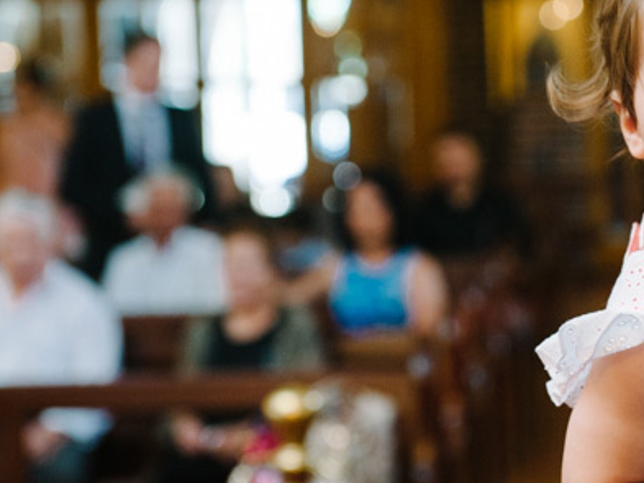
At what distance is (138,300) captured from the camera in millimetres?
6545

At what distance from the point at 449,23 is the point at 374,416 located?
9437 millimetres

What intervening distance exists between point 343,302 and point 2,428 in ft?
8.95

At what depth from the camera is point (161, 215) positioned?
21.3 ft

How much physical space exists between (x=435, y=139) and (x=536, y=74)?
1775 millimetres

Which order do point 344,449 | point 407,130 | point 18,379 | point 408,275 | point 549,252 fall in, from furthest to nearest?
point 407,130 → point 549,252 → point 408,275 → point 18,379 → point 344,449

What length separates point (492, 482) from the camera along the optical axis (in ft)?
19.5

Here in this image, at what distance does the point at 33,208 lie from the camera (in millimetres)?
5149

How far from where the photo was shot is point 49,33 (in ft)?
42.0

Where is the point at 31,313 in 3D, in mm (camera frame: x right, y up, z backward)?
(-1103, -275, -5000)

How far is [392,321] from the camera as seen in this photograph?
6.41 m

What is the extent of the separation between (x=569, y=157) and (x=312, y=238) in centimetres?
486

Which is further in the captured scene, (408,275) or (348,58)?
(348,58)

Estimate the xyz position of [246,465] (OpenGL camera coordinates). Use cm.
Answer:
(-16, -48, -275)

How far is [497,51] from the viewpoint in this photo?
12863 millimetres

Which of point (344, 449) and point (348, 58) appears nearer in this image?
point (344, 449)

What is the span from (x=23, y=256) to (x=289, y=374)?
1.64 m

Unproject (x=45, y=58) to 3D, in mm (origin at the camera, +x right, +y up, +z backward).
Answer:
(-2691, 1790, -12755)

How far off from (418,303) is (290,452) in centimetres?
387

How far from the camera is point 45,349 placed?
4917 millimetres

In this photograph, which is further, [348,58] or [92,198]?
[348,58]

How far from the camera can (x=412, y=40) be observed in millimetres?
12540

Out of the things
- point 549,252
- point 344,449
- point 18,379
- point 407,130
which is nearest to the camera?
point 344,449
